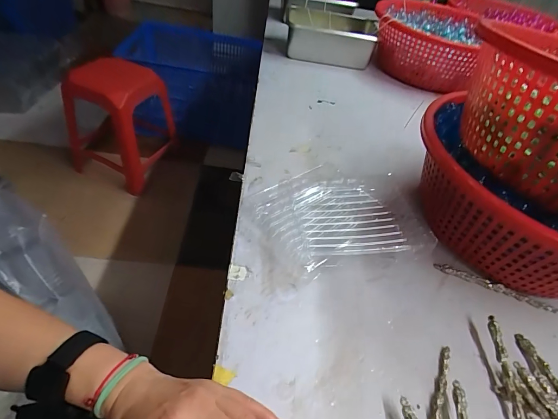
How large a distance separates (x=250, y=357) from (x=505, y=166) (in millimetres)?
349

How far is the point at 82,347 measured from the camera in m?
0.304

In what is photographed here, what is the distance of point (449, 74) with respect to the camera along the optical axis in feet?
2.634

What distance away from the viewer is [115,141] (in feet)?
4.679

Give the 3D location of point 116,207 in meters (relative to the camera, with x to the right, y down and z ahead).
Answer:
(-0.657, -0.010, 1.307)

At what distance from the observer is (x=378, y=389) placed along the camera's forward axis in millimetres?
327

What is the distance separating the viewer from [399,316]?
381 millimetres

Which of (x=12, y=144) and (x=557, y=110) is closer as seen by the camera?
(x=557, y=110)

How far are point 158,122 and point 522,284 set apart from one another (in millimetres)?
1376

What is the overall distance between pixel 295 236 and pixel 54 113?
1.640 meters

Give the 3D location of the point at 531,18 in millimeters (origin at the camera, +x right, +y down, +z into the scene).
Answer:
(874, -660, 1119)

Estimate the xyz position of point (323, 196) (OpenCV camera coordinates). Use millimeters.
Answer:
(66, -19, 483)

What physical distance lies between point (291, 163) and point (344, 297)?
0.258 meters

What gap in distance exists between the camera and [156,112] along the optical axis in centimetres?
136.3

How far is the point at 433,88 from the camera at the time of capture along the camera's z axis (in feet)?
2.787

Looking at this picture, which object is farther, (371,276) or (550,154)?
(371,276)

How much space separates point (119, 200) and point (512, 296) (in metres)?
1.320

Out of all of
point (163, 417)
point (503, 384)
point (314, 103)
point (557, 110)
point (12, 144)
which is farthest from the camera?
point (12, 144)

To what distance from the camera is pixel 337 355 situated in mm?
346

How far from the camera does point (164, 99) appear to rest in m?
1.306

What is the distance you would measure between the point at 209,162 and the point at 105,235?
545 millimetres

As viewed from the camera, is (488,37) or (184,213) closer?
(488,37)

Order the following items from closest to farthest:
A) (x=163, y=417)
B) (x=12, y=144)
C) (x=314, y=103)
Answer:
(x=163, y=417)
(x=314, y=103)
(x=12, y=144)
